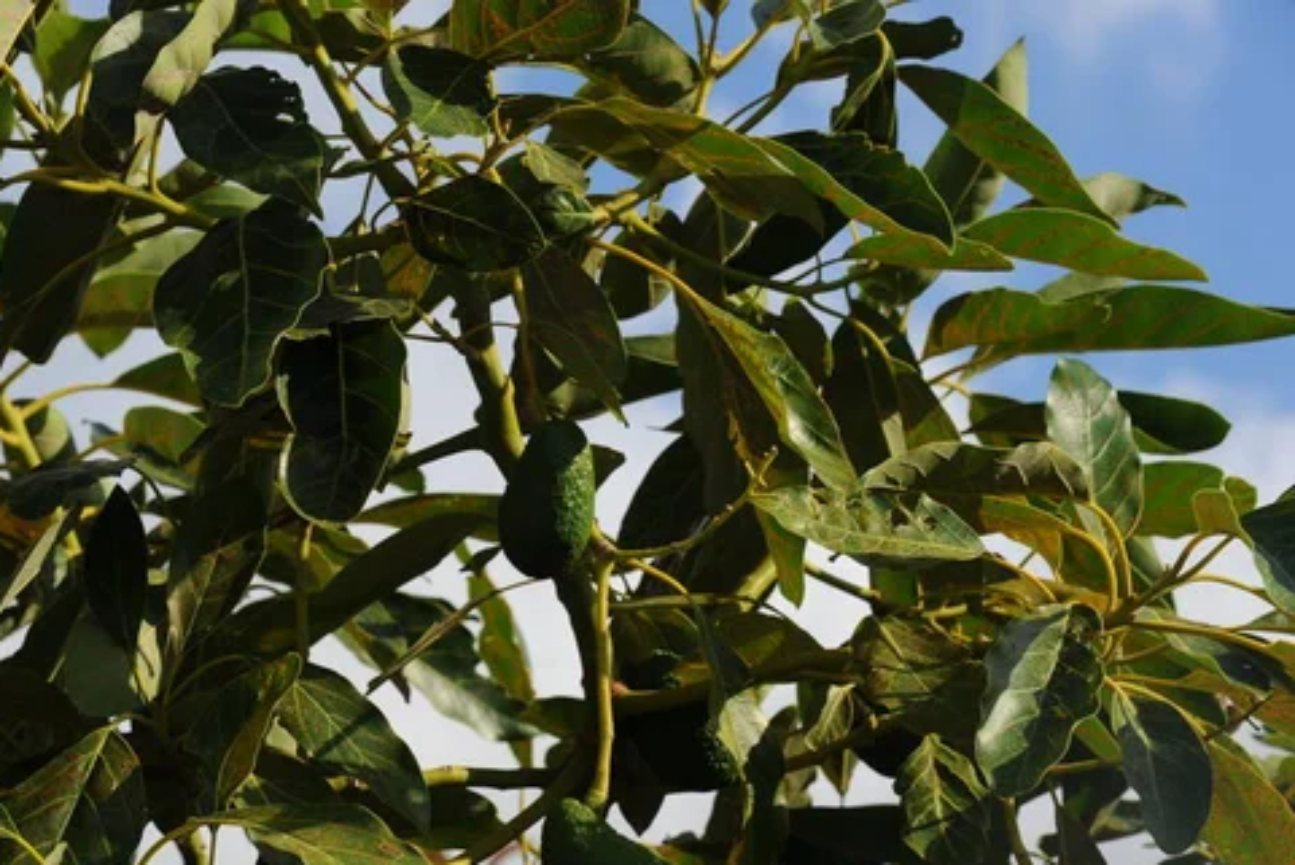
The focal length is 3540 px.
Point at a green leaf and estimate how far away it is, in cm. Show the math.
Position in the image: (776, 171)
Edges: (564, 114), (951, 222)
Apparent size = sqrt((951 - 564)^2 + (222 - 114)^2) = 402 px
Real size ≈ 19.9 cm
Distance = focal length * real size / apparent size = 3540 * 19.9 / 402 = 175.2 cm
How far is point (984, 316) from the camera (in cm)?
199.1
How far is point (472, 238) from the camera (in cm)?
169.8
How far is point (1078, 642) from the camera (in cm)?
172.9
